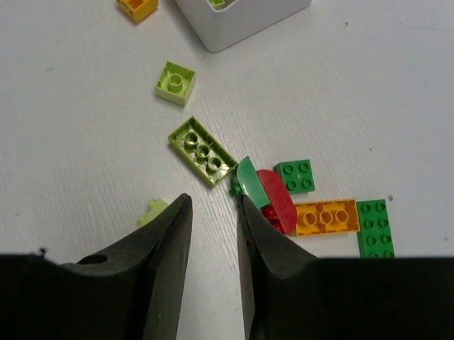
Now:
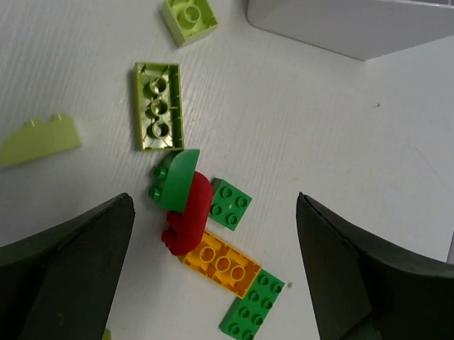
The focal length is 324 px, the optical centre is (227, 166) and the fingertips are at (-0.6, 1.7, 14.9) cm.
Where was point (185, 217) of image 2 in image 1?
[274, 205]
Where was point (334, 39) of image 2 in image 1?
[276, 12]
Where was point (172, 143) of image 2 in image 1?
[228, 166]
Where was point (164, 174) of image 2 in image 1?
[239, 189]
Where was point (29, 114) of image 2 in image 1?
[134, 216]
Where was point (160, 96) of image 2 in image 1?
[197, 144]
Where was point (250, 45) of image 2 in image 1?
[225, 65]
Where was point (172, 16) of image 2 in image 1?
[165, 92]
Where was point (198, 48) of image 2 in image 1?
[195, 95]
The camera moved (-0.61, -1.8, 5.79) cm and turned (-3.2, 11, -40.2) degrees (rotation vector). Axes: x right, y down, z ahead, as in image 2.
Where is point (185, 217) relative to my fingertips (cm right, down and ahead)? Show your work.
Same point in image 1: (274, 205)
Lens distortion: small
Without the rotation = (274, 205) rotated by (3.2, -11, 40.2) degrees = (186, 188)
Disparity in y = 188 - 217 = -29 px
Pixels from centre = 188 - 166 = 22 px
Depth = (focal length * move down - pixels from centre * move ahead) / disparity = (324 * (-1.8) - 22 * 5.79) / (-29) = (-583.2 - 127.38) / (-29) = -710.58 / (-29) = 24.5 cm
Right of the camera = (x - centre x) * depth / focal length = (185 - 227) * 24.5 / 324 = -3.2 cm
Down from the camera = (y - centre y) * depth / focal length = (217 - 166) * 24.5 / 324 = 3.9 cm
From the fingertips = (right, down, depth) - fingertips = (-3.2, 3.9, 24.5) - (-0.6, 1.7, 14.9) = (-2.6, 2.2, 9.6) cm
Between the fingers? no
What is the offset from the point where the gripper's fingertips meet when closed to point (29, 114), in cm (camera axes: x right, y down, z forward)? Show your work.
Same point in image 1: (134, 216)
Lens distortion: small
Without the rotation = (134, 216) rotated by (3.2, -11, 40.2) degrees = (62, 103)
Disparity in x = 62 - 29 = 33 px
Pixels from centre = 62 - 227 = -165 px
Depth = (focal length * move right - pixels from centre * move ahead) / disparity = (324 * (-0.61) - (-165) * 5.79) / 33 = (-197.64 - (-955.35)) / 33 = 757.71 / 33 = 23.0 cm
Right of the camera: about -14.3 cm
Down from the camera: about -3.7 cm
From the fingertips = (right, down, depth) - fingertips = (-14.3, -3.7, 23.0) - (-0.6, 1.7, 14.9) = (-13.7, -5.4, 8.1) cm
Between the fingers? no
